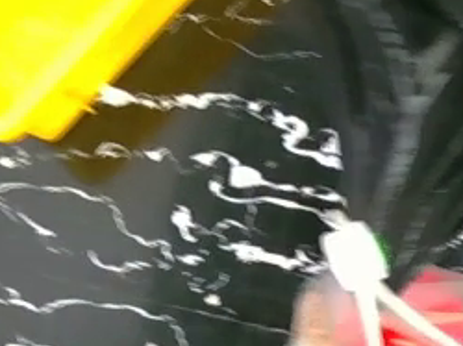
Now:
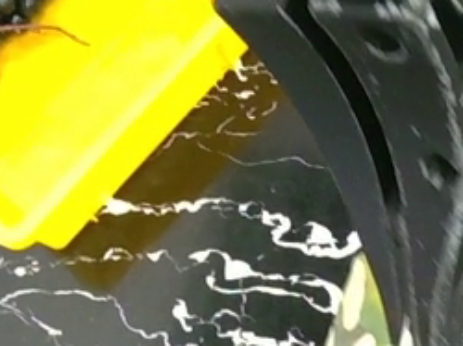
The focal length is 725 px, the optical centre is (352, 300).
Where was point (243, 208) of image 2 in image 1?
[254, 107]
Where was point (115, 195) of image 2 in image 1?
[112, 83]
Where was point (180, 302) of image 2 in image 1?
[182, 209]
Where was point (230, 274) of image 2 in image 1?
[237, 181]
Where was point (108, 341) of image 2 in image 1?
[103, 246]
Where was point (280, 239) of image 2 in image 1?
[294, 146]
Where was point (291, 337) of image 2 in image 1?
[301, 255]
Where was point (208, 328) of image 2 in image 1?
[211, 239]
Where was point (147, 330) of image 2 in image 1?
[145, 237]
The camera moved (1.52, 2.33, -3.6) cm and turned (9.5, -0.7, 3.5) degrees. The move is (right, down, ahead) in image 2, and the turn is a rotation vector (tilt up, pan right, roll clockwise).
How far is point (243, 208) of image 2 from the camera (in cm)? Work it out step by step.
In image 1: (254, 107)
Lens distortion: small
With the camera's turn undone = (254, 107) rotated by (-9.5, 0.7, -3.5) degrees = (258, 237)
Disparity in y = 237 − 208 = 29 px
Pixels from centre = 237 − 300 = -63 px
Depth = (focal length × move down − pixels from centre × move ahead) ÷ disparity = (725 × 2.33 − (-63) × (-3.6)) ÷ 29 = (1689.25 − 226.8) ÷ 29 = 1462.45 ÷ 29 = 50.4 cm
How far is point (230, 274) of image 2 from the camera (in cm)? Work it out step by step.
In image 1: (237, 181)
Lens distortion: small
With the camera's turn undone = (237, 181) rotated by (-9.5, 0.7, -3.5) degrees = (244, 309)
Disparity in y = 309 − 274 = 35 px
Pixels from centre = 309 − 300 = 9 px
Depth = (focal length × move down − pixels from centre × move ahead) ÷ disparity = (725 × 2.33 − 9 × (-3.6)) ÷ 35 = (1689.25 − (-32.4)) ÷ 35 = 1721.65 ÷ 35 = 49.2 cm
